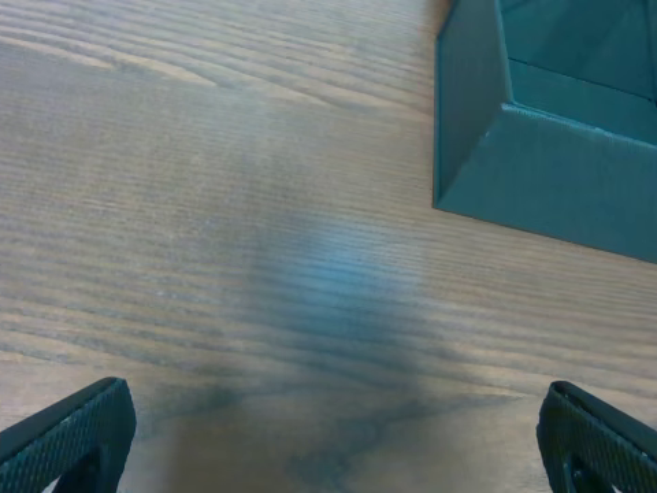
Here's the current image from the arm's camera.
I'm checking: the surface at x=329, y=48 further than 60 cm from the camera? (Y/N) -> N
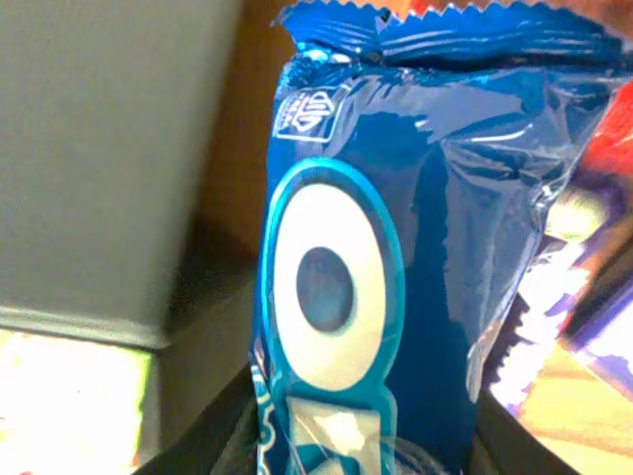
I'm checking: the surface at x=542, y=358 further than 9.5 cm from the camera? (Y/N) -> Y
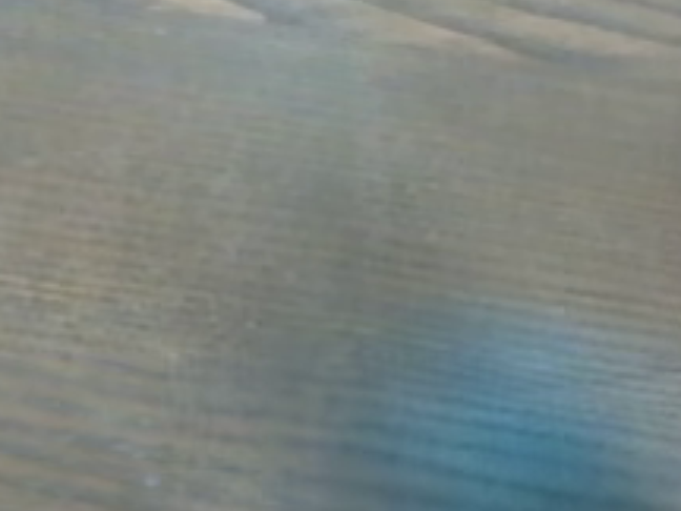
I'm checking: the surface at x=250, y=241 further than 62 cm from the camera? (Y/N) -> N
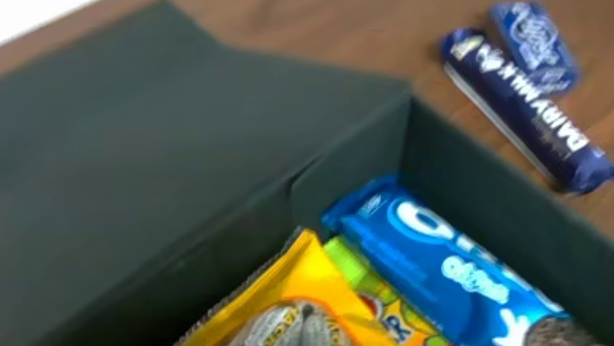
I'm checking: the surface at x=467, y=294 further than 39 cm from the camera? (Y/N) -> N
